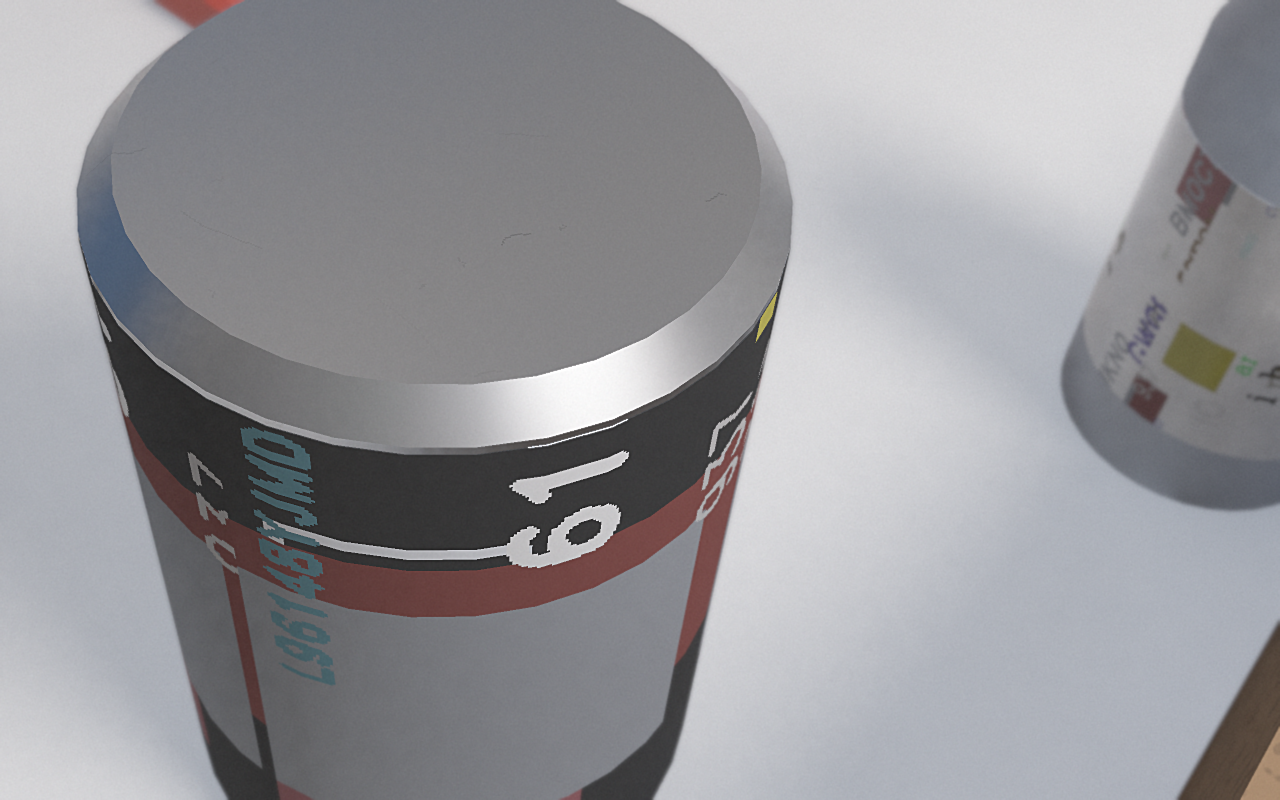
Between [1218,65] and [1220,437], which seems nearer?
[1218,65]

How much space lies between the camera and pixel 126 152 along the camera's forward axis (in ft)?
0.504

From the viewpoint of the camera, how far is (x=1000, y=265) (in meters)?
0.318

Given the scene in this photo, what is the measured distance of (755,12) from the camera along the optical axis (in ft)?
1.211

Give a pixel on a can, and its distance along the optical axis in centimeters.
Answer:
(436, 382), 13.8 centimeters

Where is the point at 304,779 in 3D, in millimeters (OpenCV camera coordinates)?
(-42, 47, 192)

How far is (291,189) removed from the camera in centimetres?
15.2

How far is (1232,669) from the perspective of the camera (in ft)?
0.845

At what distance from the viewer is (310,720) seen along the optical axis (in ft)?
0.586

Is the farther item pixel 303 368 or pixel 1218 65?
pixel 1218 65

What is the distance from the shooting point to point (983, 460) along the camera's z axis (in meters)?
0.283

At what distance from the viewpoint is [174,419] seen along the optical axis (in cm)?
14.7

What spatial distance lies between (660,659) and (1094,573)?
111mm

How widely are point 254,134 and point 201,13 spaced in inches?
7.72

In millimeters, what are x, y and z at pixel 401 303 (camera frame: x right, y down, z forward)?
(-22, -9, 144)

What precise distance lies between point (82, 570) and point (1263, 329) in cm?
19.4

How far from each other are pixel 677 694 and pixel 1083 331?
0.404 ft
